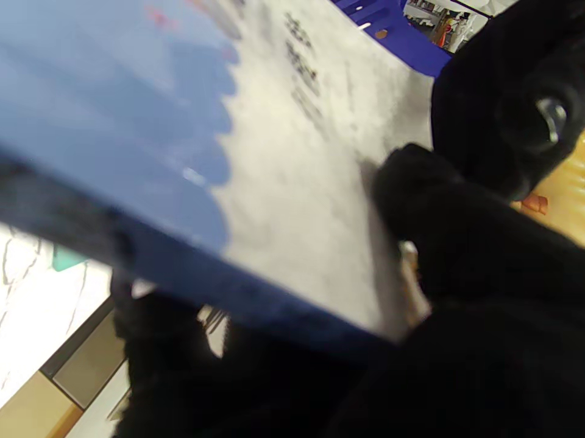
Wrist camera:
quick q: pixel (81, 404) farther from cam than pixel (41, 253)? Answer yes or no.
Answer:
Yes
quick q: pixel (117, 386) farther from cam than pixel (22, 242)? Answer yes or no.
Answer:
Yes
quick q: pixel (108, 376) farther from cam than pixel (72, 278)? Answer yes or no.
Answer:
Yes
